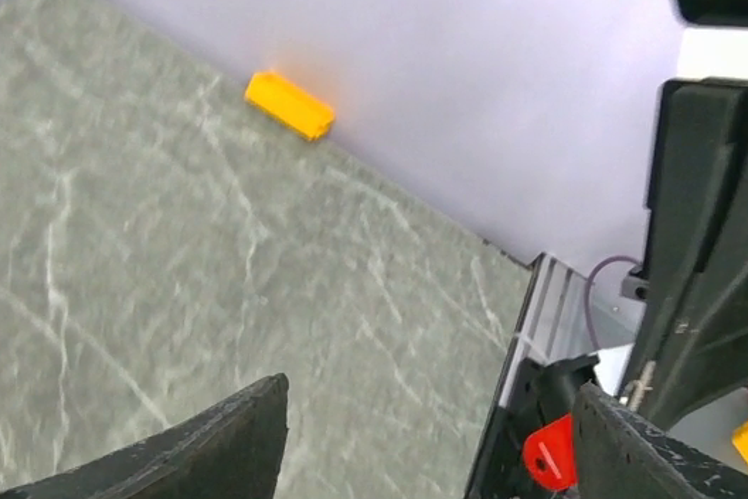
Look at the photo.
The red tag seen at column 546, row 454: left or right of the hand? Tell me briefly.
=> Looks like right.
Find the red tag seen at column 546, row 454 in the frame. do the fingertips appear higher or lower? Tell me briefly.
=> The fingertips are higher in the frame.
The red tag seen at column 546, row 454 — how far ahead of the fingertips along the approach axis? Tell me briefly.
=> I'd say 0.020 meters.
